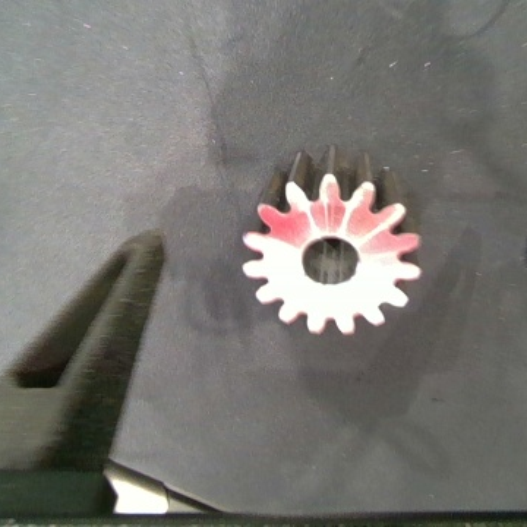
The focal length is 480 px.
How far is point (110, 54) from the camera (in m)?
0.138
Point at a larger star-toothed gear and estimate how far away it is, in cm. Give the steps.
Position in the image: (327, 218)
Edge pixels: (262, 253), (403, 253)
Apparent span = 403 - 262 = 141 px
Physical span ≈ 3.9 cm
Distance from the camera = focal length * physical span / apparent span = 480 * 3.9 / 141 = 13.3 cm
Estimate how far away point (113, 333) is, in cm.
8.9
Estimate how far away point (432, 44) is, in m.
0.130
